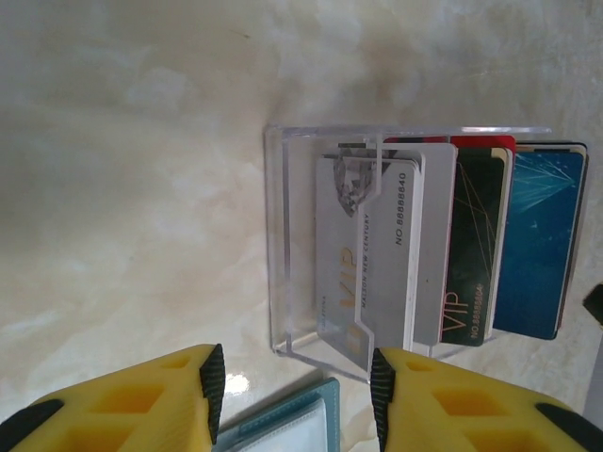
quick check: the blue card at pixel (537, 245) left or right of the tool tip right
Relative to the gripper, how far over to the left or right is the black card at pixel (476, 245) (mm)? 76 mm to the right
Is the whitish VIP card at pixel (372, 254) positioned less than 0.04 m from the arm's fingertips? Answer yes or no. no
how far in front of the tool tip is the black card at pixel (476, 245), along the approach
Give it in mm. 70 mm
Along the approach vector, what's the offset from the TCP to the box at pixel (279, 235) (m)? 0.079 m
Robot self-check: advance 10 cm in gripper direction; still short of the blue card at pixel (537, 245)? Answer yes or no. no
